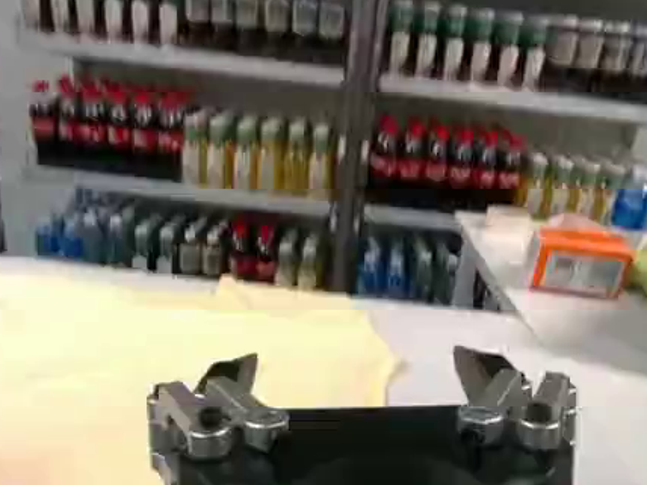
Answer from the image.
Order pixel (510,248) and pixel (256,268) by distance to the camera: which is closest? Answer in a sentence.
Pixel (510,248) is in front.

Order pixel (466,228) and pixel (637,148) by distance to the camera: which is closest? Answer in a sentence.
Pixel (466,228) is in front.

Order pixel (563,224) and pixel (593,145) by distance to the camera: which is closest? Answer in a sentence.
Pixel (563,224) is in front.

